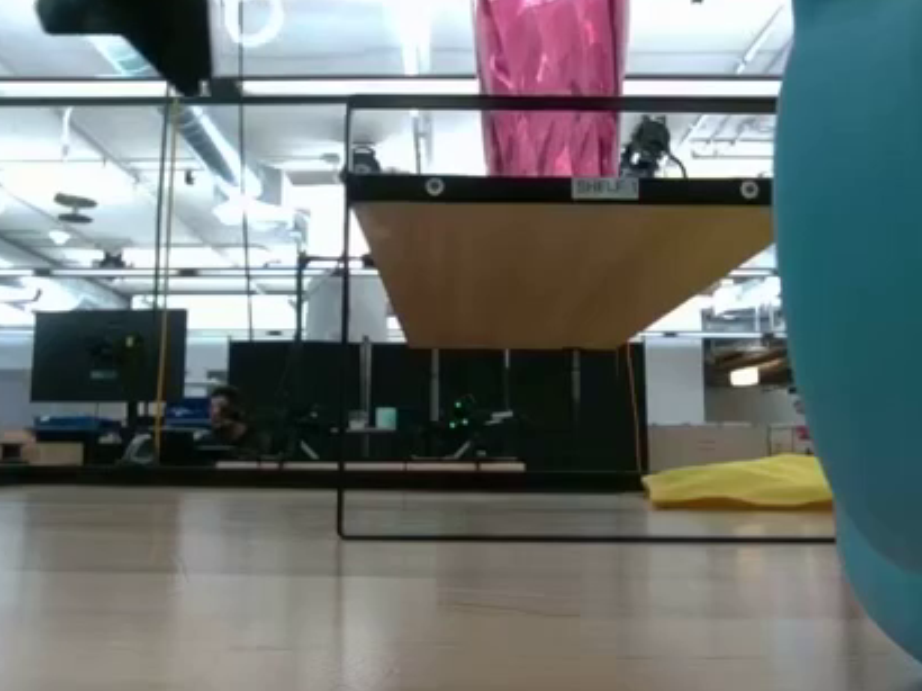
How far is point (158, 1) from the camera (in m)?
0.334
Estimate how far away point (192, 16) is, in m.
0.345
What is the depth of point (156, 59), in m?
0.362
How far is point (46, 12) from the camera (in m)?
0.398
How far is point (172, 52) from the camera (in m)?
0.363
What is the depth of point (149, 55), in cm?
36.3
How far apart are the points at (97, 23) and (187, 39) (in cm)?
11.8
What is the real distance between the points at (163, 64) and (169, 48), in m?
0.009
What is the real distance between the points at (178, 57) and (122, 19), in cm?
3.0
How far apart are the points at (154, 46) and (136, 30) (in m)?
0.011
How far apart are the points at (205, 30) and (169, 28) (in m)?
0.017
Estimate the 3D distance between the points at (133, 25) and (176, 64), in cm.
2.5
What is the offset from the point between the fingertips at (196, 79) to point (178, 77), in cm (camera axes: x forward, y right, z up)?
0.2, -1.0, 0.2
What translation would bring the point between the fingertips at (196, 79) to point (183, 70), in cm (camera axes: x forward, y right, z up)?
0.4, -0.8, 0.6
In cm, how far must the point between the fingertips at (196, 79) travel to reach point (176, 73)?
1.1
